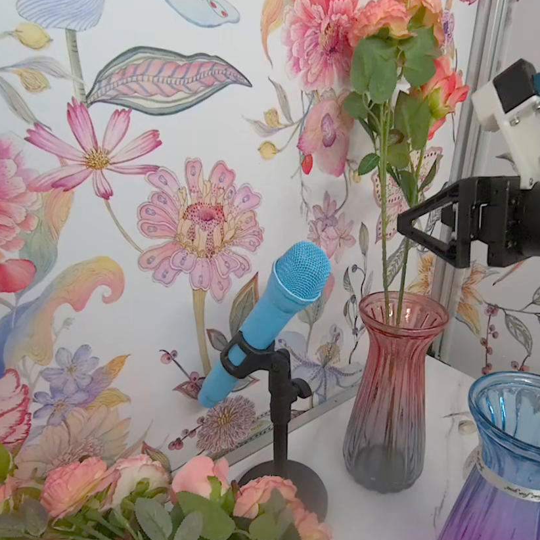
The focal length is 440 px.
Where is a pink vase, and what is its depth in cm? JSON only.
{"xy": [386, 420], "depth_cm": 51.0}
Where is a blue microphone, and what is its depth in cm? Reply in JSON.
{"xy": [299, 272], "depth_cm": 37.4}
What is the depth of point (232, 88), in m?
0.447
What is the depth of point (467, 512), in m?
0.370
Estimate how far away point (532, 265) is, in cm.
73.0
